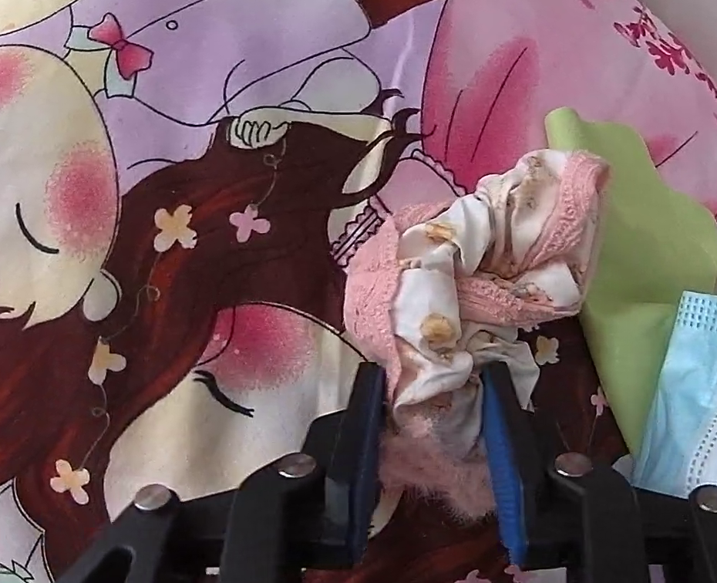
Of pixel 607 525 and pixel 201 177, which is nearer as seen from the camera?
pixel 607 525

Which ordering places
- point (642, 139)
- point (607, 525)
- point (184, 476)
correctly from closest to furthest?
point (607, 525), point (184, 476), point (642, 139)

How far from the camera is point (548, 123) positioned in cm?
15.5

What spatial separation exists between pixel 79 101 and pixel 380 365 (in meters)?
0.113

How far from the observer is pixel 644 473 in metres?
0.121

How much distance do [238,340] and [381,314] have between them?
0.039 meters

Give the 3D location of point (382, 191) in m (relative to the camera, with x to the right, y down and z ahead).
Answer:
(0.007, -0.030, 0.140)

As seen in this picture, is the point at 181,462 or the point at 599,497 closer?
the point at 599,497

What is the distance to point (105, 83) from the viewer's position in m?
0.116

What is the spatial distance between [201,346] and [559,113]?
14.2 cm

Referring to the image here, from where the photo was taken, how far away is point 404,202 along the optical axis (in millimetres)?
141

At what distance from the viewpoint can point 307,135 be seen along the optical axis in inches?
5.30

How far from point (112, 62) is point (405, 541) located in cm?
16.3

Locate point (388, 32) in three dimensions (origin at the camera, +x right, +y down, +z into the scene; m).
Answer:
(0.008, -0.093, 0.152)

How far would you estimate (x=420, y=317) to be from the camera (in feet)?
0.358

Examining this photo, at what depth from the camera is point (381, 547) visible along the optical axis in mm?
119

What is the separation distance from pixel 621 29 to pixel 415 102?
0.465 feet

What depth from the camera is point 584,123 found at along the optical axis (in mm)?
161

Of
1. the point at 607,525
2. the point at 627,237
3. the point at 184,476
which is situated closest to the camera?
the point at 607,525

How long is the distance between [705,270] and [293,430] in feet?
0.524

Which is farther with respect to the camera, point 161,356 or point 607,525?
point 161,356

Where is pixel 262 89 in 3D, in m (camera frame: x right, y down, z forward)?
(-0.031, -0.060, 0.132)

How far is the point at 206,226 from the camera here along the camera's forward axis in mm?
123
